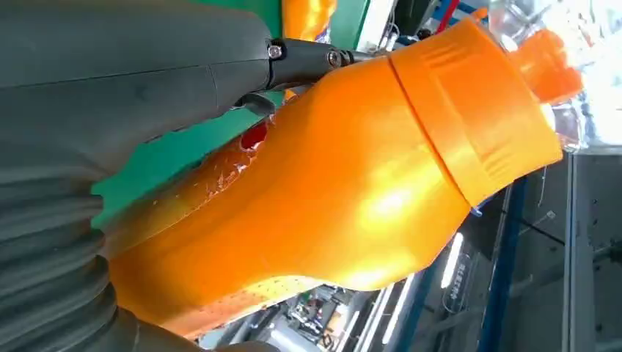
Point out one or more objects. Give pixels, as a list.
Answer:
- bottle [352, 183]

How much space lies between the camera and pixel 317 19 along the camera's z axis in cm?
39.0
